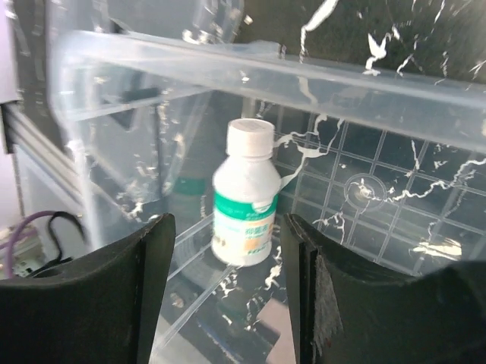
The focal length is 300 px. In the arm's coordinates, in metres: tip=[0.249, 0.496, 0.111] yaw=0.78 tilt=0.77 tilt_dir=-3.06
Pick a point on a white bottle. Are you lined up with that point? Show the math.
White bottle: at (247, 181)
Where the gripper would land if it went straight down: (298, 171)
Gap right in the image ≈ -0.018 m
Gap up in the image ≈ 0.001 m
Image right, in the arm's axes = (cos(yaw), sin(yaw)) = (cos(0.78), sin(0.78)) = (0.711, 0.703)
Image up, in the arm's axes = (-sin(yaw), cos(yaw)) = (-0.703, 0.711)
Move = gap right × image right + gap up × image up = -0.018 × (0.711, 0.703) + 0.001 × (-0.703, 0.711) = (-0.014, -0.012) m
Goal = tip + move = (0.249, 0.496) + (-0.014, -0.012) = (0.235, 0.484) m
Length of the move = √((-0.014)² + (-0.012)²) = 0.018 m
Lined up (within 0.02 m)? 0.018 < 0.02, so yes
